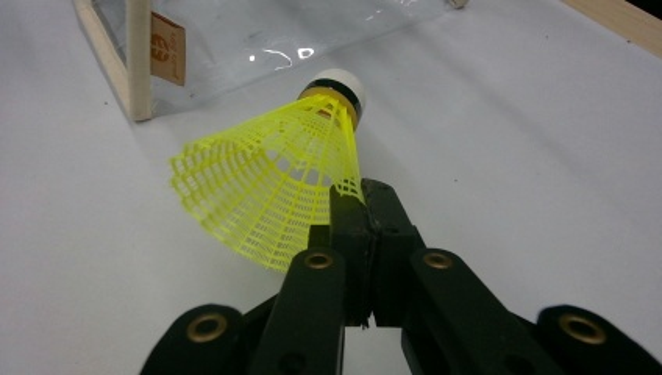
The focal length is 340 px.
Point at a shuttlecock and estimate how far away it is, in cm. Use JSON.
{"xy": [256, 174], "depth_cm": 11.3}
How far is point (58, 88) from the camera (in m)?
0.20
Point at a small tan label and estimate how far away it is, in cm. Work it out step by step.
Pixel: (169, 33)
Edge pixels: (168, 21), (168, 80)
Apparent size = 80 − 21 = 59 px
True size ≈ 2.9 cm
Distance from the camera = focal length × true size / apparent size = 340 × 2.9 / 59 = 16.7 cm
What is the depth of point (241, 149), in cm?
10.9
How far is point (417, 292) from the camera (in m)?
0.07
